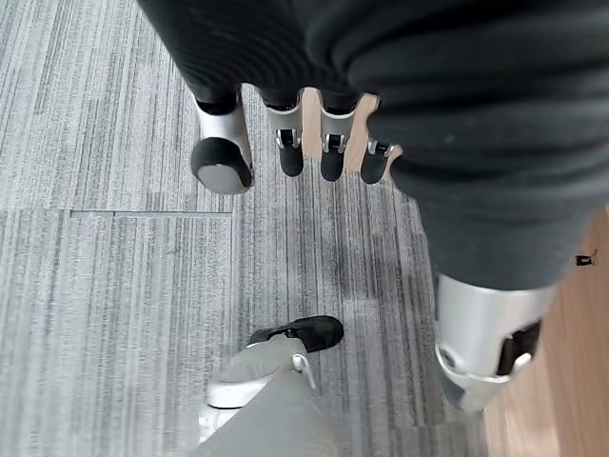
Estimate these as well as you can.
front-most of pixel (349, 232), pixel (303, 408): pixel (303, 408)
extra camera distance pixel (138, 27) compared to pixel (68, 262) (inches): 5.2
range to pixel (90, 301) (inches): 22.3
straight-line distance pixel (116, 164) to pixel (68, 262) (inches): 8.6
pixel (424, 441) camera distance (inches): 23.3
